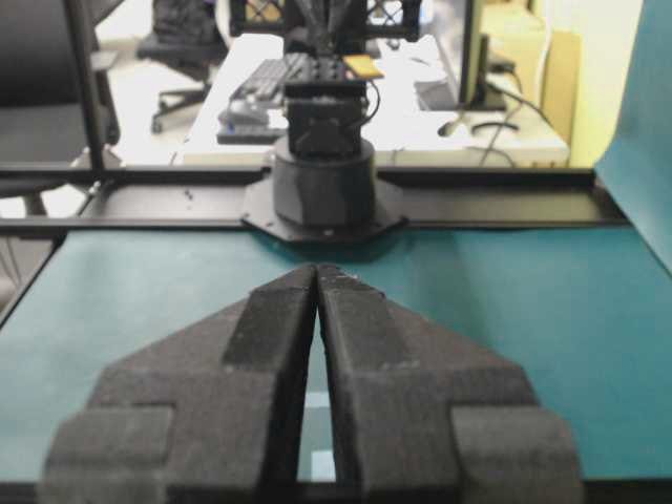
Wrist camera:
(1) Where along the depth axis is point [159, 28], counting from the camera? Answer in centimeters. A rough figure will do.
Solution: About 295 cm
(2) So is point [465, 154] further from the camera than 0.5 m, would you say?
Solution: Yes
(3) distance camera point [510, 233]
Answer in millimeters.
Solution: About 725 mm
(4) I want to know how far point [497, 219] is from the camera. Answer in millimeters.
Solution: About 746 mm
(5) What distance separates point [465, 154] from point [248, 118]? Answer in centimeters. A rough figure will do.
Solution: About 33 cm
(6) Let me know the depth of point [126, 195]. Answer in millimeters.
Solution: About 797 mm
